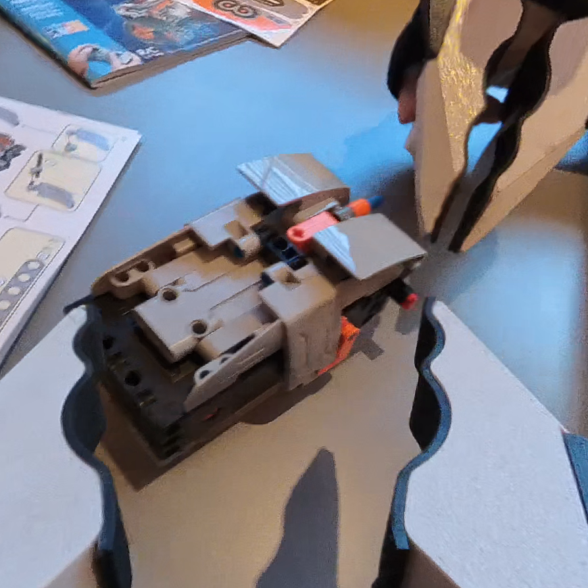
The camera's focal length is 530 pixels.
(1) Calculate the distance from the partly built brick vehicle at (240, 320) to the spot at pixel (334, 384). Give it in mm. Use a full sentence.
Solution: A straight line from the partly built brick vehicle at (240, 320) to the spot at pixel (334, 384) would be 62 mm long.
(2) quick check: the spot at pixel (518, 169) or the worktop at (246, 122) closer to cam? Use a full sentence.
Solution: From the camera's viewpoint, the closer of the spot at pixel (518, 169) and the worktop at (246, 122) is the spot at pixel (518, 169).
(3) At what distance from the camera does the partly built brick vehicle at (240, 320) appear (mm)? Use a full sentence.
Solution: The photo places the partly built brick vehicle at (240, 320) at a depth of 166 mm.
